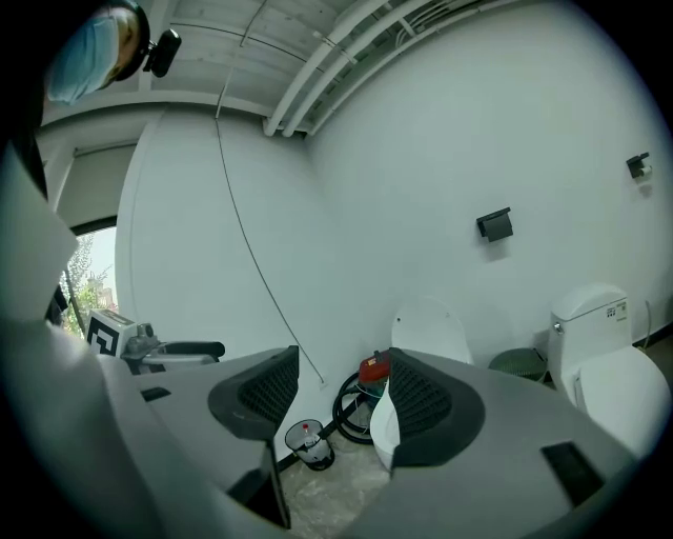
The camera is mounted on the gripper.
Camera-to-raised lid near <431, 328> range (inches)?
about 26.7 inches
How far is the spot at <388, 257> from me, looking through this camera (inches)?
about 44.8 inches
If you stretched a string from the raised lid near <431, 328> straight to the spot at <365, 184>, how long would it be (inches)?
about 43.3 inches
Give the depth of the spot at <365, 158> relative to the camera. Report lengths in inches.
about 43.6 inches
Which would the camera see as farther away: the spot at <310, 298> or the spot at <249, 345>?
the spot at <310, 298>
Let me know the depth of the spot at <362, 285>. Report lengths in inches.
about 52.7 inches
At what distance from the camera does the spot at <365, 184> appear (inches)?
about 45.6 inches
I want to know how far the spot at <310, 298> is from the spot at <388, 257>. Report lengths in inches.
about 25.1 inches
